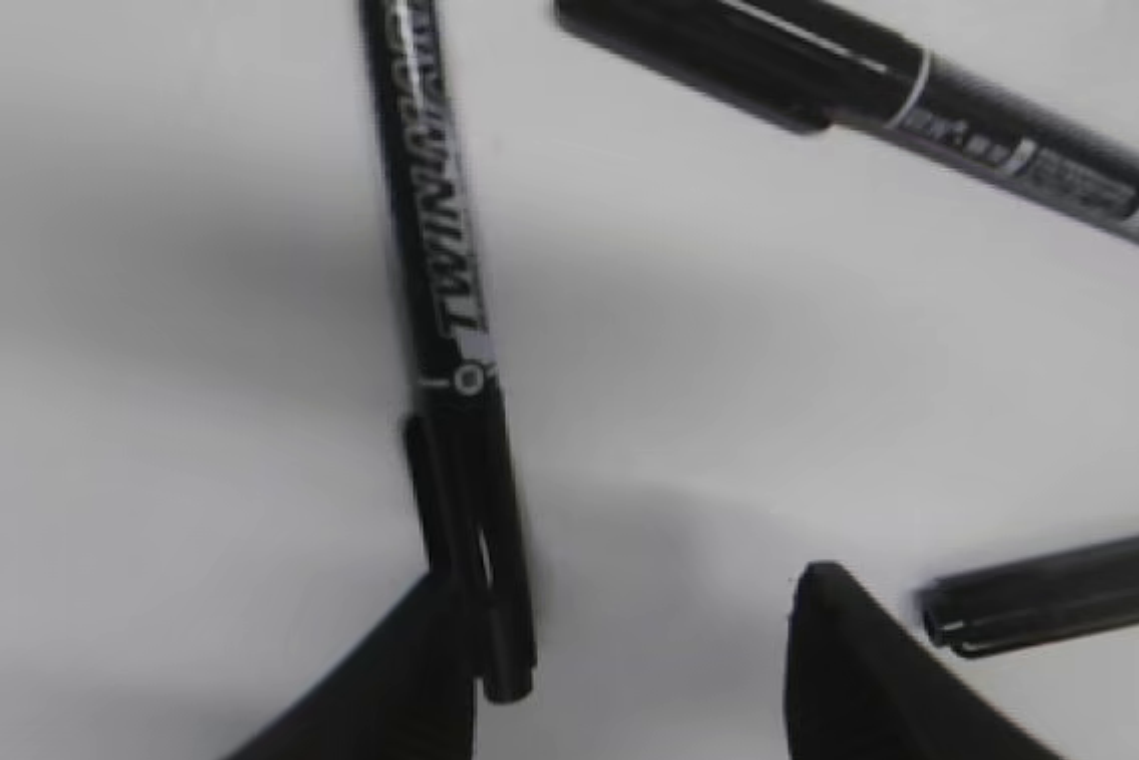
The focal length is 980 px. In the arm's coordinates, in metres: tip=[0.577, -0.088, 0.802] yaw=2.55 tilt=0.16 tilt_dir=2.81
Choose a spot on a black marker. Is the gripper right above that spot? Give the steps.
Black marker: at (1111, 586)
Going straight down, the gripper lands at: (605, 547)
Offset right in the picture ≈ 0.076 m
Offset up in the picture ≈ -0.007 m
Picture right, in the arm's axes = (cos(yaw), sin(yaw)) = (cos(2.55), sin(2.55)) = (-0.830, 0.558)
Picture up, in the arm's axes = (-sin(yaw), cos(yaw)) = (-0.558, -0.830)
Move = offset right · picture right + offset up · picture up = 0.076 · (-0.830, 0.558) + (-0.007) · (-0.558, -0.830) = (-0.059, 0.048) m
Goal = tip + move = (0.577, -0.088) + (-0.059, 0.048) = (0.518, -0.040) m
Length of the move = √((-0.059)² + 0.048²) = 0.076 m
Lined up (within 0.02 m)? 0.076 ≥ 0.02, so no
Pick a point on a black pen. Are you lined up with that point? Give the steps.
Black pen: at (456, 432)
Going straight down, the gripper lands at: (605, 547)
Offset right in the picture ≈ -0.020 m
Offset up in the picture ≈ 0.021 m
Picture right, in the arm's axes = (cos(yaw), sin(yaw)) = (cos(2.55), sin(2.55)) = (-0.830, 0.558)
Picture up, in the arm's axes = (-sin(yaw), cos(yaw)) = (-0.558, -0.830)
Move = offset right · picture right + offset up · picture up = -0.020 · (-0.830, 0.558) + 0.021 · (-0.558, -0.830) = (0.005, -0.029) m
Goal = tip + move = (0.577, -0.088) + (0.005, -0.029) = (0.582, -0.117) m
Length of the move = √(0.005² + (-0.029)²) = 0.029 m
Lined up (within 0.02 m)? 0.029 ≥ 0.02, so no
